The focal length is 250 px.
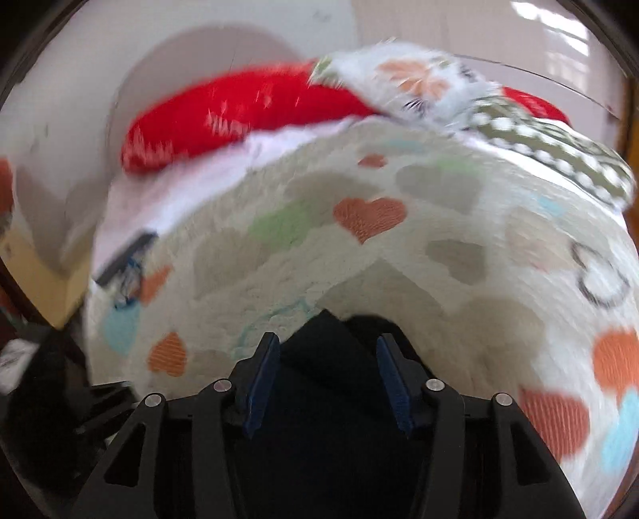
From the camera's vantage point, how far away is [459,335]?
0.170 m

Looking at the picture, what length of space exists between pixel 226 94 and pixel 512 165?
0.722 metres

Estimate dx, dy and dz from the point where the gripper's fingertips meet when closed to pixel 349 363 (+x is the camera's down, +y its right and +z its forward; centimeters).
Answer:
(2.1, 1.4, 2.3)

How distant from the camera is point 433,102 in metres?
0.420

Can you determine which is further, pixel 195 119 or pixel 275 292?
pixel 195 119

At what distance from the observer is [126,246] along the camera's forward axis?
1.249 ft

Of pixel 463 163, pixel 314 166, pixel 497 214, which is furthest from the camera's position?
pixel 314 166

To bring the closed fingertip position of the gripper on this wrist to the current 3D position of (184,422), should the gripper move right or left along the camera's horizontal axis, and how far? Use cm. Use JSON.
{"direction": "left", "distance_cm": 4.7}

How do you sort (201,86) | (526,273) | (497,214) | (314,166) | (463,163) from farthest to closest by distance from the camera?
(201,86) → (314,166) → (463,163) → (497,214) → (526,273)

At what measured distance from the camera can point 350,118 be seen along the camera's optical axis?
567 millimetres

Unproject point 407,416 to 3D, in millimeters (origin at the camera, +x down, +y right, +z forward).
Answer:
(46, 27, 67)

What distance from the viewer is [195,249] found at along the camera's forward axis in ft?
1.029

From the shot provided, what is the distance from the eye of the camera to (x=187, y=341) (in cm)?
21.6

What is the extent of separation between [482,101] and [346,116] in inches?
14.14

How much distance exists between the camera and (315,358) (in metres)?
0.158

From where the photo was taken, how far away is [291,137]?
519mm

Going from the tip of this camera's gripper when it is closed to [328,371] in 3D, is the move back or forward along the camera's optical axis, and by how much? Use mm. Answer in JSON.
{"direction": "forward", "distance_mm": 24}

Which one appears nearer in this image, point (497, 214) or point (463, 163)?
point (497, 214)

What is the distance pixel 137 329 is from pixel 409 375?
0.306m

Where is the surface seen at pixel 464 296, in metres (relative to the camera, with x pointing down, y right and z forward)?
(0.019, 0.122, 0.192)

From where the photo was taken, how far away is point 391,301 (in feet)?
0.676

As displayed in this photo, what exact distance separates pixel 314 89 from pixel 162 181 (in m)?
0.539

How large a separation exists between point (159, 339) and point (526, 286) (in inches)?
15.17

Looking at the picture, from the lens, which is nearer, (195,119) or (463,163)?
(463,163)

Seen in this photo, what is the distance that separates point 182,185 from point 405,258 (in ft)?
1.854

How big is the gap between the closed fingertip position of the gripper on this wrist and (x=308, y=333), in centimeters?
4.5

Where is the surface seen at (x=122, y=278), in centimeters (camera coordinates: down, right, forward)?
(0.4, -34.1, 30.8)
